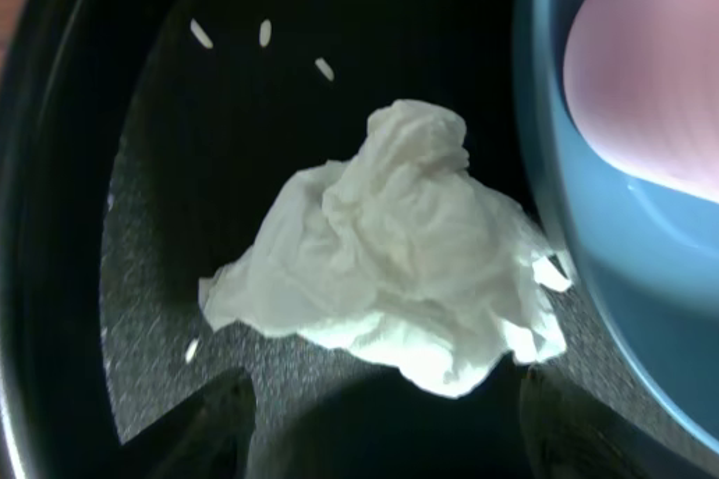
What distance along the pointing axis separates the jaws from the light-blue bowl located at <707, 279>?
Around 4.4 cm to go.

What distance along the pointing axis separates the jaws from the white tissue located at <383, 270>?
Around 1.4 cm to go.

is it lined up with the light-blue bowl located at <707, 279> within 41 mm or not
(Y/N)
N.

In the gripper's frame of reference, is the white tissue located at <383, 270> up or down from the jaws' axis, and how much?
Go 2.0 cm up.

